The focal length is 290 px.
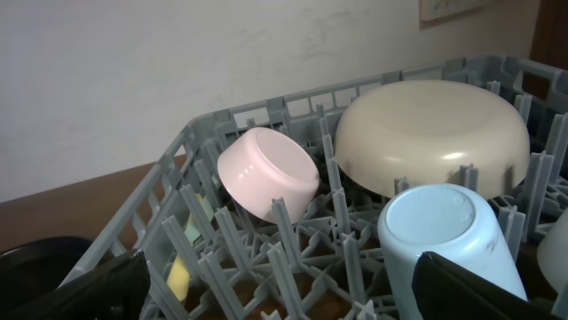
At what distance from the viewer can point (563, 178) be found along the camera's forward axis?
30.6cm

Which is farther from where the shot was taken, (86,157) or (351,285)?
(86,157)

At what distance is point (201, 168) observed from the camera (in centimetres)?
43.8

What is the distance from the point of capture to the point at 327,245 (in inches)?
11.80

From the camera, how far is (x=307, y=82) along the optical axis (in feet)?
1.920

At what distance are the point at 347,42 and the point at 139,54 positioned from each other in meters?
0.395

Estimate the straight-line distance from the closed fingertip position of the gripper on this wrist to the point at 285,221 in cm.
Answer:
17.0

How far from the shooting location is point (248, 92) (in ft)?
1.927

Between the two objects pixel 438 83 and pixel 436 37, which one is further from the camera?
pixel 436 37

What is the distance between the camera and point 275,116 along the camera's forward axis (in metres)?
0.495

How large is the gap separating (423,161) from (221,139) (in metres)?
0.354

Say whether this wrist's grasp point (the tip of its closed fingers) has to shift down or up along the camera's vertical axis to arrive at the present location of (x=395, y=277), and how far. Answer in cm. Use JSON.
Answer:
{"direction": "down", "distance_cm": 3.1}

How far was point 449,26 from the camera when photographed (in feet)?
1.812

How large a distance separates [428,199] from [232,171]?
18.9 cm

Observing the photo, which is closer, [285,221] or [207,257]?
[207,257]

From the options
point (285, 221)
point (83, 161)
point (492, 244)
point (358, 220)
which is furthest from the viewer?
point (83, 161)

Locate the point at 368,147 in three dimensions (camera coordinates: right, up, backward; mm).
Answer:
(88, 12, -289)

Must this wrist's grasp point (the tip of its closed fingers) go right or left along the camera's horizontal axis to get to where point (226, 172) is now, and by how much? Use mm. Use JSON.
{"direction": "left", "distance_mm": 56}

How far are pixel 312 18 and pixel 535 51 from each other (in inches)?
18.43

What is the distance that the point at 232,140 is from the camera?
0.521 meters

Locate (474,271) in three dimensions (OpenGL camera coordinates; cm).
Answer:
(9.0, -5.3, -13.3)

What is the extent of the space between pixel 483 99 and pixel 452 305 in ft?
0.966

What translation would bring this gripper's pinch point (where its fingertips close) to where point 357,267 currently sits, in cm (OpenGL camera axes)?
(5.8, -4.7, -12.3)

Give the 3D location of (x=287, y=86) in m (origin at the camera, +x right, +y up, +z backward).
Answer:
(0.012, 0.147, -0.588)

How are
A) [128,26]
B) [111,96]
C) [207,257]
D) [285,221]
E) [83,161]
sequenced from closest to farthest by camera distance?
[207,257]
[285,221]
[128,26]
[111,96]
[83,161]

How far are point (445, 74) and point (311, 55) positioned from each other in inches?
9.37

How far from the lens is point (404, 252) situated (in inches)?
5.65
